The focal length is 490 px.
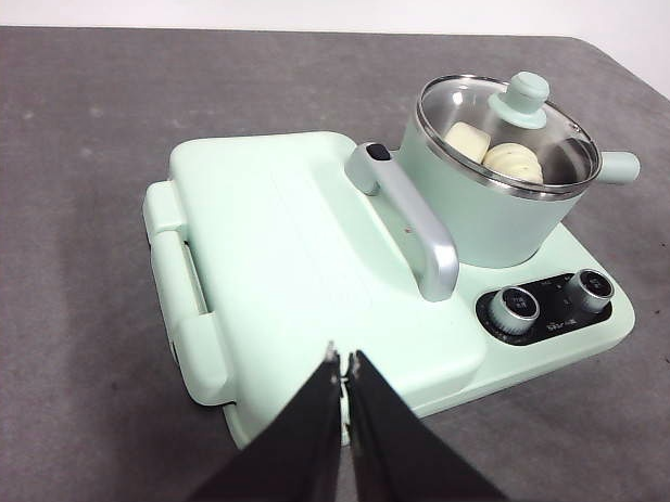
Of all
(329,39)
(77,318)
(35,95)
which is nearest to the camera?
(77,318)

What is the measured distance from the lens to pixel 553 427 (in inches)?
15.42

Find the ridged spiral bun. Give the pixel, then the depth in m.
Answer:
(514, 164), 0.408 m

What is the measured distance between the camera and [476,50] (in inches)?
34.62

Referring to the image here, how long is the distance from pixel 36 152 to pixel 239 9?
0.385 meters

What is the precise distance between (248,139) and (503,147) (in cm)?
21.8

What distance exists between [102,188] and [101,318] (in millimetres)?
147

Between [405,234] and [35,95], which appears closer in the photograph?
[405,234]

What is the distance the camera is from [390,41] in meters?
0.828

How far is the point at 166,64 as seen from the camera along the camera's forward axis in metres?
0.636

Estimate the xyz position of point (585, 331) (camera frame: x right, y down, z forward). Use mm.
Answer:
(200, 64, 392)

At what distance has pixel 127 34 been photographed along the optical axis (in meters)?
0.667

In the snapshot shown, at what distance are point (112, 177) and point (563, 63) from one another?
0.830 meters

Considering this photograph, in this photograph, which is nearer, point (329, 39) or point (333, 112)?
point (333, 112)

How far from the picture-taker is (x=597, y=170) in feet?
1.265

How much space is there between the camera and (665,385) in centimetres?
44.6

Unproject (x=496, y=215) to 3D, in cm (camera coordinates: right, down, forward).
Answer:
(12.3, -2.7, 37.3)

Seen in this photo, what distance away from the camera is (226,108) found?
0.597 meters

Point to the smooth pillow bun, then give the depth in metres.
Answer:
(465, 139), 0.430 metres
